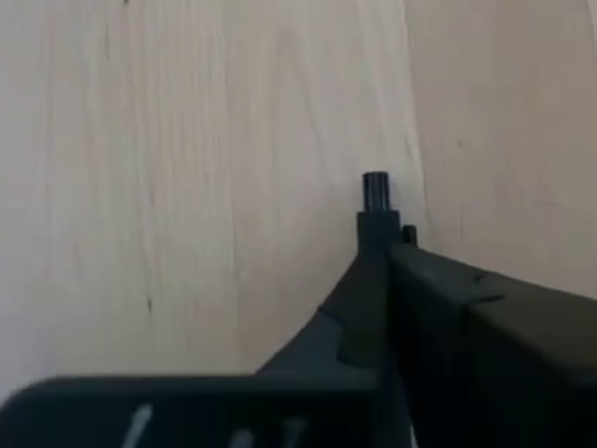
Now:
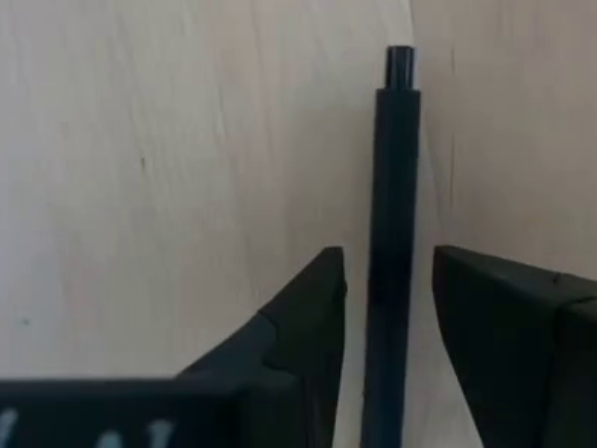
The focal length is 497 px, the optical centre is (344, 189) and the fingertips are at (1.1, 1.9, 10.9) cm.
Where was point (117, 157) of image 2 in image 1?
[121, 268]
